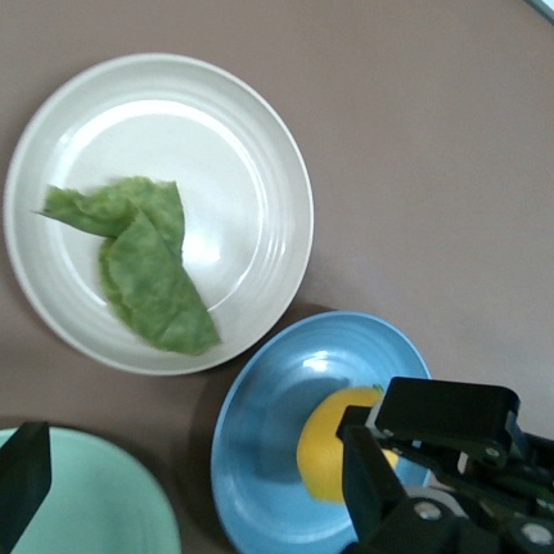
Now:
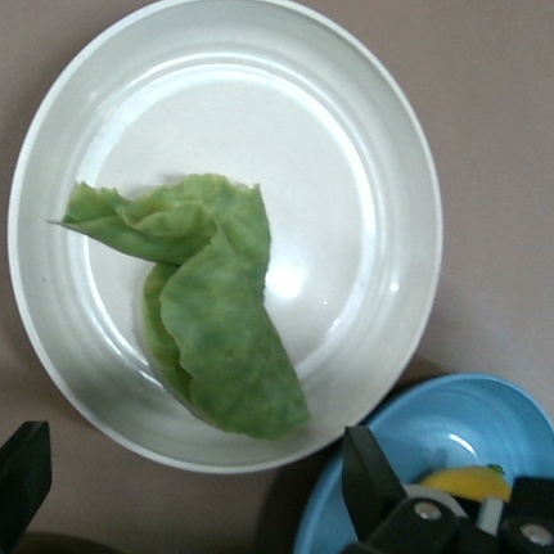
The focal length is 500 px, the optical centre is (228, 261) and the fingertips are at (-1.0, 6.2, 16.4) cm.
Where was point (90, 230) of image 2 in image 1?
[60, 217]
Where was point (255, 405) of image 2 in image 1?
[176, 329]
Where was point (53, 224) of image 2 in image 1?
[35, 213]
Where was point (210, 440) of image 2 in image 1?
[149, 355]
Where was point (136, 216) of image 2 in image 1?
[87, 206]
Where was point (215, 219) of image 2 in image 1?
[139, 205]
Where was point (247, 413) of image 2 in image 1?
[171, 335]
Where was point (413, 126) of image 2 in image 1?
[287, 137]
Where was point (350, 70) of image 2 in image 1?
[239, 100]
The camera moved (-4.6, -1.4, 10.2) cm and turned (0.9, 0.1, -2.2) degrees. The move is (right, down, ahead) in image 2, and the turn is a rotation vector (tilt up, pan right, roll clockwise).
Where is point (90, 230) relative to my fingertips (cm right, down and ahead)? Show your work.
In image 1: (60, 217)
Lens distortion: small, but the parallax is too slight for a reliable depth
Estimated depth ≈ 18.8 cm
Right of the camera = (x - centre x) · depth / focal length = (90 - 228) · 18.8 / 500 = -5.2 cm
Down from the camera = (y - centre y) · depth / focal length = (230 - 261) · 18.8 / 500 = -1.2 cm
Offset = (right, down, depth) - fingertips = (-5.2, -1.2, 18.8) - (-1.0, 6.2, 16.4) = (-4.2, -7.4, 2.4) cm
Would the fingertips close on that exact spot? no
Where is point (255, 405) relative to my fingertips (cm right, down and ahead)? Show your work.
In image 1: (176, 329)
Lens distortion: small
With the camera's turn undone = (176, 329) rotated by (-0.9, -0.1, 2.2) degrees = (172, 335)
Disparity in x = 172 - 255 = -83 px
Pixels from centre = 172 - 228 = -56 px
Depth = (focal length · move right - pixels from centre · move ahead) / disparity = (500 · (-4.6) - (-56) · 10.2) / (-83) = (-2300 - (-571.2)) / (-83) = -1728.8 / (-83) = 20.8 cm
Right of the camera = (x - centre x) · depth / focal length = (255 - 228) · 20.8 / 500 = 1.1 cm
Down from the camera = (y - centre y) · depth / focal length = (405 - 261) · 20.8 / 500 = 6.0 cm
Offset = (right, down, depth) - fingertips = (1.1, 6.0, 20.8) - (-1.0, 6.2, 16.4) = (2.1, -0.2, 4.4) cm
Would the fingertips close on that exact spot? no
